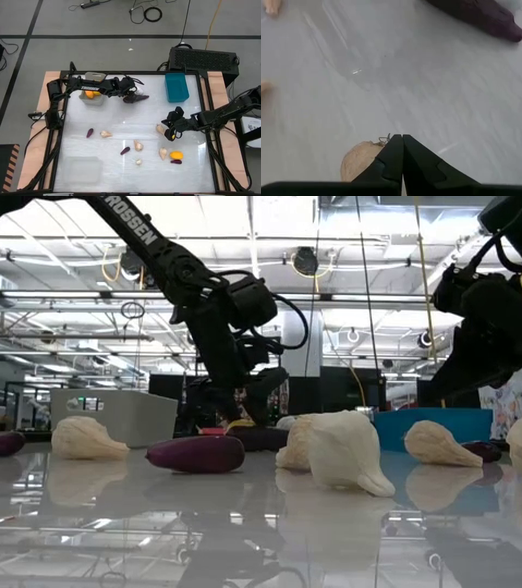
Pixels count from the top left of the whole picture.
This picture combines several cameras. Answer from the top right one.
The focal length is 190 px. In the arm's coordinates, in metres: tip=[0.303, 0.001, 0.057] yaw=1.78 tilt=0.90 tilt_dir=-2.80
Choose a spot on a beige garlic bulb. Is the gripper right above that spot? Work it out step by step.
Beige garlic bulb: at (362, 163)
Going straight down, the gripper lands at: (408, 166)
Offset right in the image ≈ -0.029 m
Offset up in the image ≈ -0.007 m
Image right, in the arm's axes = (cos(yaw), sin(yaw)) = (cos(1.78), sin(1.78)) = (-0.208, 0.978)
Image up, in the arm's axes = (-sin(yaw), cos(yaw)) = (-0.978, -0.208)
Move = offset right × image right + offset up × image up = -0.029 × (-0.208, 0.978) + (-0.007) × (-0.978, -0.208) = (0.013, -0.027) m
Goal = tip + move = (0.303, 0.001) + (0.013, -0.027) = (0.316, -0.026) m
Length of the move = √(0.013² + (-0.027)²) = 0.030 m
Lined up (within 0.02 m)? 0.030 ≥ 0.02, so no
